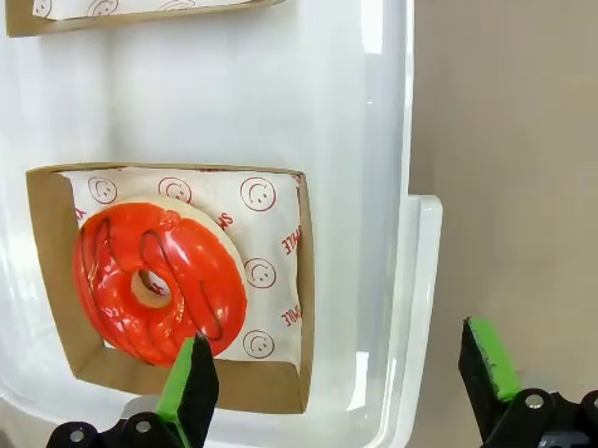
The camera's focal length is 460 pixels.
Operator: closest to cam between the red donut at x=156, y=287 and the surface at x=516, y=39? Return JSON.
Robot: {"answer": "surface at x=516, y=39"}
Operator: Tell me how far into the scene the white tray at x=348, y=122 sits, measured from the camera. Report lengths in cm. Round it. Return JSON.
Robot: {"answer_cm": 20}
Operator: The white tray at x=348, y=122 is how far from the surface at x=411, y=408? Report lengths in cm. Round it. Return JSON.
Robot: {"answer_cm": 16}
